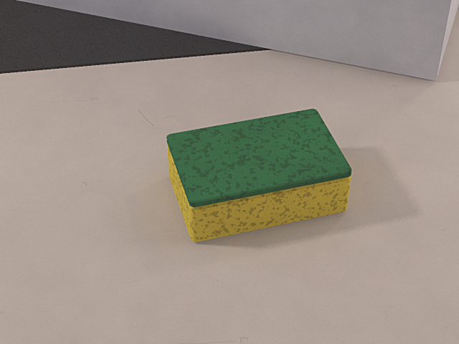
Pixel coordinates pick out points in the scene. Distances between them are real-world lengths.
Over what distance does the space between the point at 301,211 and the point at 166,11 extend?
0.270 metres

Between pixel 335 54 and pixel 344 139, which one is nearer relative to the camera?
pixel 344 139

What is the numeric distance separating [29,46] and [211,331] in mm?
354

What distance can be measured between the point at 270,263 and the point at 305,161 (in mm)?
74

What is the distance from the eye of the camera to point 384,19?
0.705m

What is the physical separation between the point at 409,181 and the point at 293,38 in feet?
0.601

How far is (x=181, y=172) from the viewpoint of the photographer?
583mm

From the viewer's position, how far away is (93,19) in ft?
2.621

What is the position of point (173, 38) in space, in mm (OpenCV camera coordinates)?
(-50, -120, 775)

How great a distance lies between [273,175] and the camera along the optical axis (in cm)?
58.1

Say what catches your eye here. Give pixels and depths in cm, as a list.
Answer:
- sponge (257, 174): 58.1 cm

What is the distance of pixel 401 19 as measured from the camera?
0.700m

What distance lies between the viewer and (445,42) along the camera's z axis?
0.739m

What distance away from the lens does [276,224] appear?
1.960ft

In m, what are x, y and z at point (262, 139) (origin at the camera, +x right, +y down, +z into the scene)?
(0.023, -0.023, 0.609)

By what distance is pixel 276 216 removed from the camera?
0.592m

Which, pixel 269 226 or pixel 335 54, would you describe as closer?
pixel 269 226

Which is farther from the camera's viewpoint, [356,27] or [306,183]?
[356,27]
